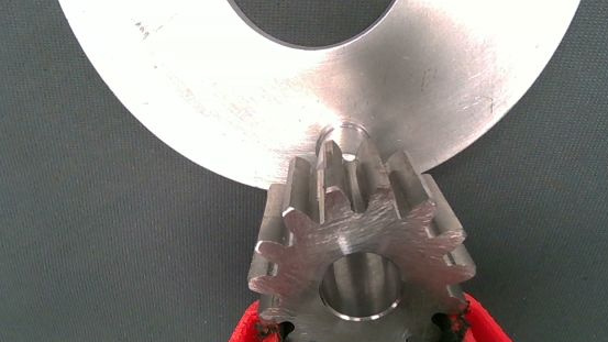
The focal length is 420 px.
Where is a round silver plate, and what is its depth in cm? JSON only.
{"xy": [243, 101], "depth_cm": 11.9}
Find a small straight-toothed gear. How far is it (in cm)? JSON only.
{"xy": [319, 283], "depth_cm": 7.5}
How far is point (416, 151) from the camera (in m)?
0.12
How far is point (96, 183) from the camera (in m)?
0.14
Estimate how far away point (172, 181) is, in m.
0.14
